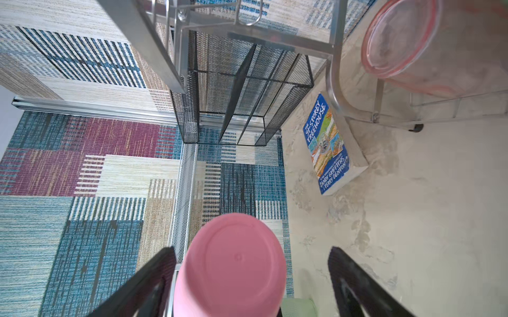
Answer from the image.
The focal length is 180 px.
Suppose someone stood far beyond both objects, looking straight back toward the camera. Which would be nearer to them, the opaque pink cup or the book?
=> the book
In a coordinate system for this image where y increases upward, would the opaque pink cup get a lower y value than the book?
=> yes
In this frame rotated by 180 degrees, is the opaque pink cup to the right or left of the book?
=> right
If a loop walks image rows from top to bottom, which of the opaque pink cup or the book does it hit last?
=> the opaque pink cup
With depth measured from the camera, does `depth(the book) < depth(the opaque pink cup)` hold?
=> no
If the camera were pointing due south, would the book be west or east of the opaque pink cup?
=> west
